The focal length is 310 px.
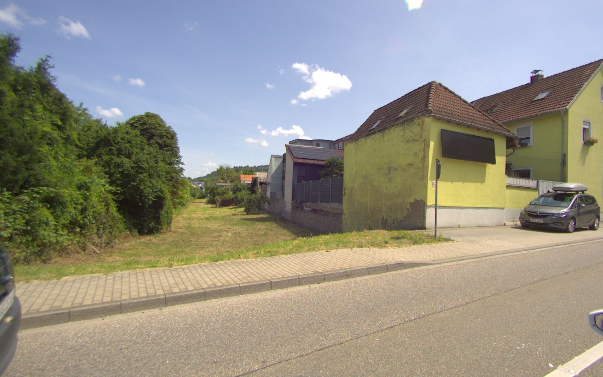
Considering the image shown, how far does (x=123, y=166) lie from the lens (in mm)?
19790

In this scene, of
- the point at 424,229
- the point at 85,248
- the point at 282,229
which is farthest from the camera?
the point at 282,229

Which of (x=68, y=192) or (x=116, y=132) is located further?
(x=116, y=132)

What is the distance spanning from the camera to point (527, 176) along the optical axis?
1916cm

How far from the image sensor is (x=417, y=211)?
1281 centimetres

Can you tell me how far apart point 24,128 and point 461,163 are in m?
16.7

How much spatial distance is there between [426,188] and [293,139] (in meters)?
38.1

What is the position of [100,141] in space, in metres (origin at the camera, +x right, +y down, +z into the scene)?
(-13.35, -3.11, 20.24)

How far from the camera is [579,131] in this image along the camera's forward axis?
61.8 feet

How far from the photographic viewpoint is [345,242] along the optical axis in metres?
7.92

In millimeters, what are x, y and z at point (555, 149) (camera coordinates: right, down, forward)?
(14541, -2289, 17856)

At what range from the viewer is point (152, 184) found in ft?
74.9

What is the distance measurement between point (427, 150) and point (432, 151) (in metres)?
0.25

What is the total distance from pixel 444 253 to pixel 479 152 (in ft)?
26.7

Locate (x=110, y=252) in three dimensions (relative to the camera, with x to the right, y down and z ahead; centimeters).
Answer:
(-818, 249, 1307)

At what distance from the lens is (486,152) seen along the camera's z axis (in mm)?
13851

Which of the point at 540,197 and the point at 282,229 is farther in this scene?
the point at 282,229

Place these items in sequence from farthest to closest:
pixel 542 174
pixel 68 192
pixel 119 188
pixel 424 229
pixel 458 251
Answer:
1. pixel 119 188
2. pixel 542 174
3. pixel 68 192
4. pixel 424 229
5. pixel 458 251

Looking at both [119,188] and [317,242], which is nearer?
[317,242]

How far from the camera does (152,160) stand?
21.9 meters

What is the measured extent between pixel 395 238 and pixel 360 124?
12956 mm

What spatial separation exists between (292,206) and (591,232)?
84.5ft

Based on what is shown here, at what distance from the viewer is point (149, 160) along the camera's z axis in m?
21.6
